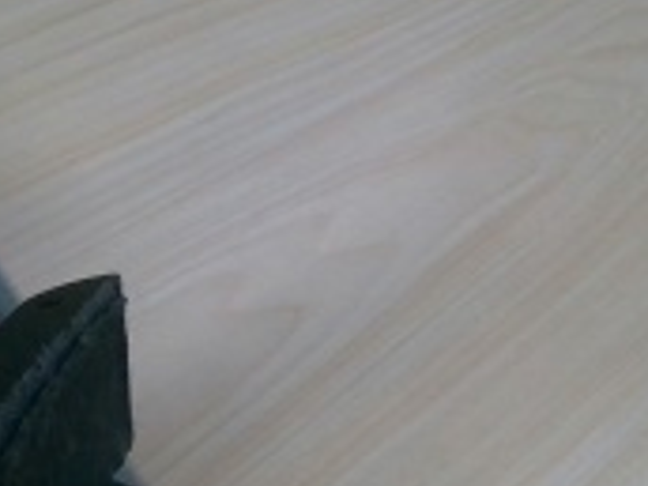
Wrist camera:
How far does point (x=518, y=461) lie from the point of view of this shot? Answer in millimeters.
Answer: The camera is 255 millimeters from point (x=518, y=461).
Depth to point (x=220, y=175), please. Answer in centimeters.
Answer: That's 28.0 centimeters.
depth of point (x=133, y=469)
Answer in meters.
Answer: It's roughly 0.226 meters from the lens.
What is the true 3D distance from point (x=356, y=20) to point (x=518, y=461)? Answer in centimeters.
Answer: About 17.9 centimeters.
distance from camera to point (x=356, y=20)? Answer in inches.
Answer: 12.9 inches, roughly.
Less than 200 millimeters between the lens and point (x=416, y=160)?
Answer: no
